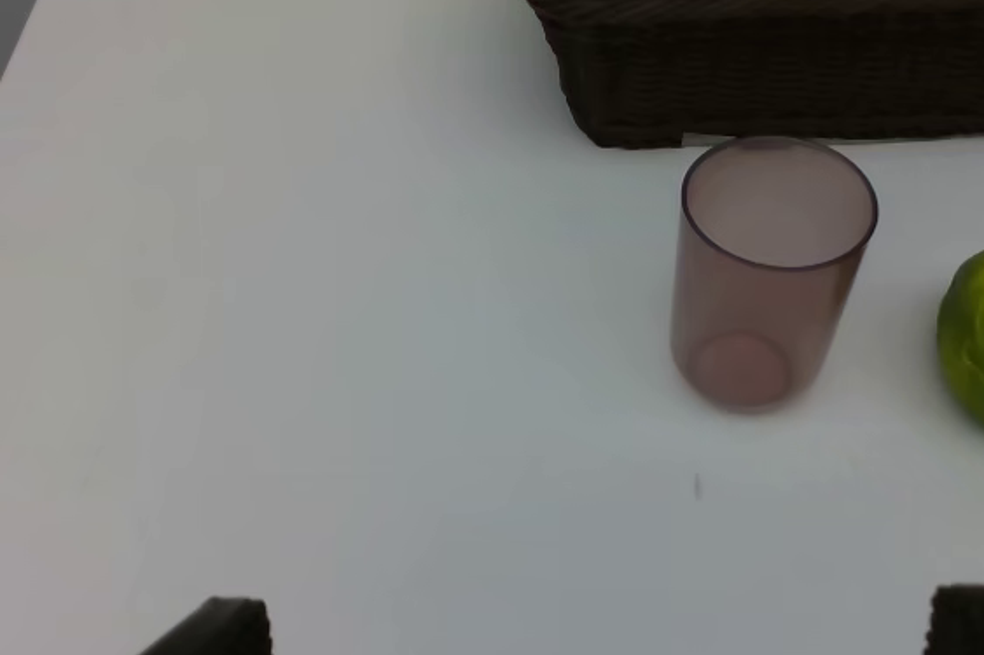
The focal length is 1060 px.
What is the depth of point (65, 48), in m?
0.579
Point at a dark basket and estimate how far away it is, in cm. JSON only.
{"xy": [848, 55], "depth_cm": 47.8}
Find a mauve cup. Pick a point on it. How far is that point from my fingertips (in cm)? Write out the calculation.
Where the fingertips would meet: at (596, 625), depth ≈ 12.4 cm
Mauve cup: at (778, 220), depth ≈ 39.5 cm
Ahead = object depth − fingertip depth = 39.5 − 12.4 = 27.1 cm
Right of the fingertips ≈ 7.5 cm
Down from the fingertips ≈ -8.4 cm
Straight-line distance = √(ahead² + right² + down²) = √(27.1² + 7.5² + (-8.4)²) = 29.3 cm
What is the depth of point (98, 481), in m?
0.416
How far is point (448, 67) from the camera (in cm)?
57.4
